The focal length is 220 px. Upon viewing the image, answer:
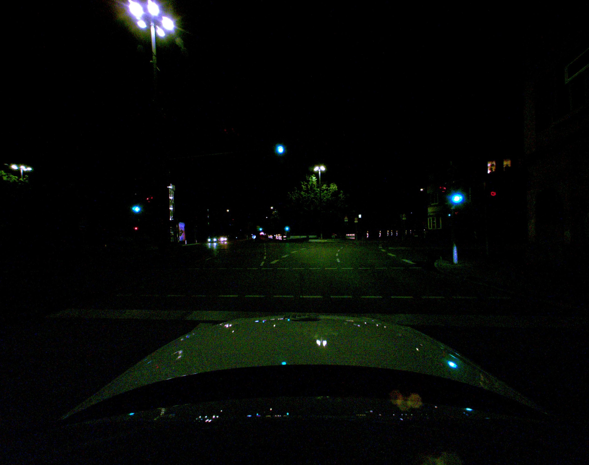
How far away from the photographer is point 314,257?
13529 millimetres

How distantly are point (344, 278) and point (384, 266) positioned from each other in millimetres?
3224

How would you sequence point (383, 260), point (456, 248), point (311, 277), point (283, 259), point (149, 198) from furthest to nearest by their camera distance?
point (149, 198)
point (456, 248)
point (283, 259)
point (383, 260)
point (311, 277)

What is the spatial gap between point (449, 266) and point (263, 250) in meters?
14.6

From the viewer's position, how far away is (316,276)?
782cm

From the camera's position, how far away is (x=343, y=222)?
42773mm

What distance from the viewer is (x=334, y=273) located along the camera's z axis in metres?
8.15

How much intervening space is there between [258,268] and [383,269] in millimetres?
5216

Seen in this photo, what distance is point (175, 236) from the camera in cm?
3712

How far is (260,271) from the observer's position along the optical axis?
9.00 meters

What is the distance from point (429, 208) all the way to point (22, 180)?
54.7 metres

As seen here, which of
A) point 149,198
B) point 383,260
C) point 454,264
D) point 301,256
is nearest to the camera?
point 454,264

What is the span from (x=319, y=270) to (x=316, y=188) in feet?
109

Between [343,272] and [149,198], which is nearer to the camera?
[343,272]

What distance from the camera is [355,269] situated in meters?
9.04

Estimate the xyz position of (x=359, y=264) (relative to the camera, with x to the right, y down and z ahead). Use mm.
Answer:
(2888, 1540, 10400)

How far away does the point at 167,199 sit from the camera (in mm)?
66020

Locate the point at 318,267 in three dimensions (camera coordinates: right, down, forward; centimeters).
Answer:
(89, 160, 990)

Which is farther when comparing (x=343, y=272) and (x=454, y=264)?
(x=454, y=264)

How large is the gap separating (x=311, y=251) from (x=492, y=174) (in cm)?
2373

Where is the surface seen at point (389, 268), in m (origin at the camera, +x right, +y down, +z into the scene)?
(3.70, 1.50, 8.99)

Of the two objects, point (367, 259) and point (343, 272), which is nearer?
point (343, 272)

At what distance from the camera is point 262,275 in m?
8.12
